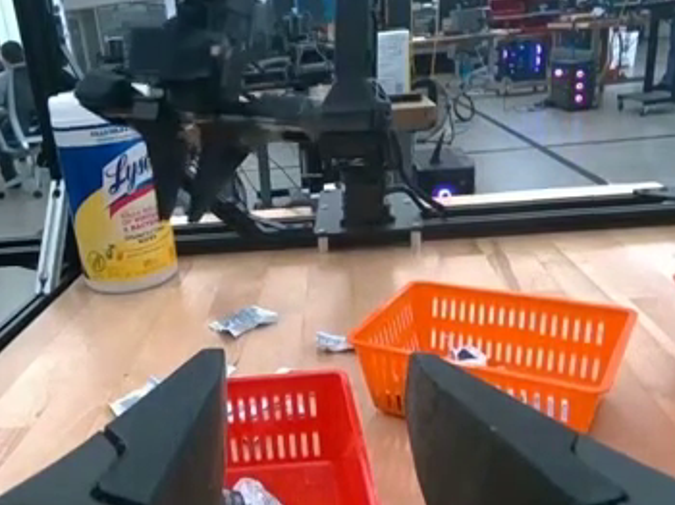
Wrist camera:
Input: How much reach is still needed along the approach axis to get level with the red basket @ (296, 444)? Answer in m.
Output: That'd be 0.229 m.
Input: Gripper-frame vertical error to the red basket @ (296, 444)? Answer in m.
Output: You need 0.166 m down.
